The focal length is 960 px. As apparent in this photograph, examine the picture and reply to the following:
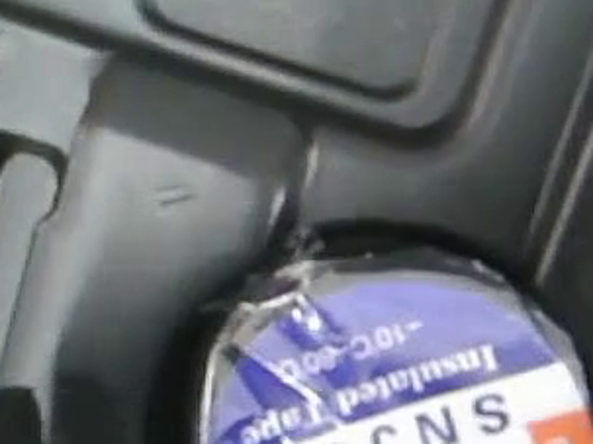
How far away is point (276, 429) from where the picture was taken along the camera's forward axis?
112 mm

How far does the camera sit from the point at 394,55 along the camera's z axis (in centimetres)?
13.6

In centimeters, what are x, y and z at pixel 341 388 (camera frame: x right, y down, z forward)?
(0.5, 1.9, 11.2)

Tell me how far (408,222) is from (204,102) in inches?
1.31

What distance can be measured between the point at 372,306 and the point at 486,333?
0.045 ft

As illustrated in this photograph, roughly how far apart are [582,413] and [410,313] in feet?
0.08

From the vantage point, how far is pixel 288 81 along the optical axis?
13.8cm

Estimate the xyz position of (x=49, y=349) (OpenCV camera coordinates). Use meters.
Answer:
(-0.034, 0.018, 0.135)

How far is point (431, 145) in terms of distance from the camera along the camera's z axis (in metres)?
0.14

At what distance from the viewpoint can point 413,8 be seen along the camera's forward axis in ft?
0.45

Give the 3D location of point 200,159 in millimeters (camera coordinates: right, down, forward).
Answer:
(-13, -9, 132)

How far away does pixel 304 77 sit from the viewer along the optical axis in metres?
0.14

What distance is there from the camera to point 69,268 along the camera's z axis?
0.13 metres

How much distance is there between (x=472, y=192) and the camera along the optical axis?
136 mm

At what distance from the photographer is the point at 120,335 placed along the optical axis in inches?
5.22

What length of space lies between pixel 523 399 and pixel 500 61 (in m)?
0.05

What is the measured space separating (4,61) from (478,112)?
6.8 cm
